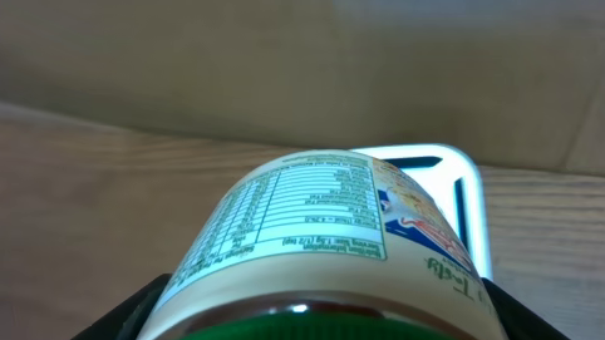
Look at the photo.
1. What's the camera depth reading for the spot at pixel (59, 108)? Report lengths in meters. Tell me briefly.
About 0.454 meters.
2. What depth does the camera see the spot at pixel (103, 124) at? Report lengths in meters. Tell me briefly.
The depth is 0.435 meters.
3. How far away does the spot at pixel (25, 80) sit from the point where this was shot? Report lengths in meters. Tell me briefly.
The camera is 0.424 meters from the spot at pixel (25, 80).
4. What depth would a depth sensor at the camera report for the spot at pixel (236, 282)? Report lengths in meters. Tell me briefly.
The spot at pixel (236, 282) sits about 0.066 meters away.
